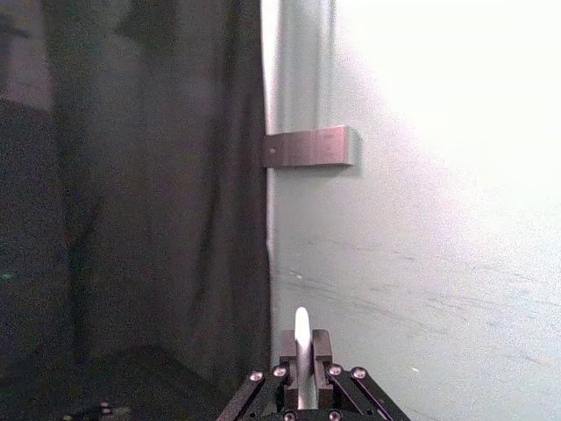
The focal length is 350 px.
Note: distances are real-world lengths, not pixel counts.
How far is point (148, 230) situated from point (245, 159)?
1.034 feet

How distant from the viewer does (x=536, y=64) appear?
0.57 meters

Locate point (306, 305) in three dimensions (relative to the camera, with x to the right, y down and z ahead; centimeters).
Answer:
(7.1, 25.3, 92.3)

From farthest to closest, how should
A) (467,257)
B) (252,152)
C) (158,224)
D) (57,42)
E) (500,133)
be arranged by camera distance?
(252,152)
(158,224)
(57,42)
(467,257)
(500,133)

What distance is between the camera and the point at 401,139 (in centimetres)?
73.3

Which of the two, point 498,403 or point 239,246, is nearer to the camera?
point 498,403

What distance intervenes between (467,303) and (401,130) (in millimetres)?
372

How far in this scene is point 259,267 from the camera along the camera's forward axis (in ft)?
3.17

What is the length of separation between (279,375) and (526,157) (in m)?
0.64

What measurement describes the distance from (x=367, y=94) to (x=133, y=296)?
29.49 inches

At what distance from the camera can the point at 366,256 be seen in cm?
79.8

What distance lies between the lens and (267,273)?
3.193ft

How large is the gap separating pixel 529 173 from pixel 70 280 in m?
0.95

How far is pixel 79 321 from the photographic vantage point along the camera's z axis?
0.80 meters

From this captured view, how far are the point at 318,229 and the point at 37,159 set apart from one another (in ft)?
2.12

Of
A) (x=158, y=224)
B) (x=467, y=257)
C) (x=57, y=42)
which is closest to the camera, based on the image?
(x=467, y=257)

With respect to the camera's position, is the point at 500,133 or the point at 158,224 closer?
the point at 500,133

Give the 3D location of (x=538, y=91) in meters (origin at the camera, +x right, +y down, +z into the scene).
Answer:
(0.433, -0.200, 0.573)

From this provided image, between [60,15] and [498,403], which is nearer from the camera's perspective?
[498,403]

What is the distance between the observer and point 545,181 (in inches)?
22.54

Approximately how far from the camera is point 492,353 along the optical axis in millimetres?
635

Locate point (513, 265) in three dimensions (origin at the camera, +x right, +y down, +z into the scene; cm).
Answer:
(41.5, 9.7, 60.8)

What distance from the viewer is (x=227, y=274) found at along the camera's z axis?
0.96 m
